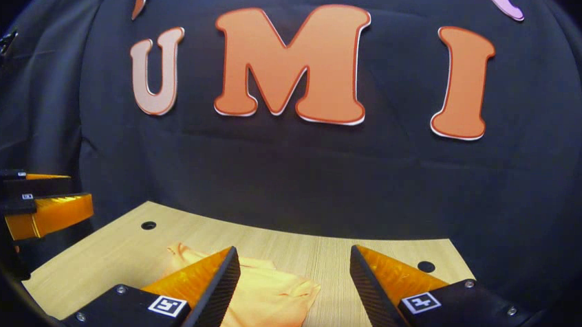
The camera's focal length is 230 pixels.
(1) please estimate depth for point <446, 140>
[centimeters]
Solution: 40.8
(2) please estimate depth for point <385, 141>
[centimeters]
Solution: 45.0
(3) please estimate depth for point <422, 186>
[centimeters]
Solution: 47.3
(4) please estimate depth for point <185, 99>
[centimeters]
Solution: 52.5
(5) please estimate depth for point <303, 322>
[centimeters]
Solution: 30.0
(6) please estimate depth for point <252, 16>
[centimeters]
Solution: 39.0
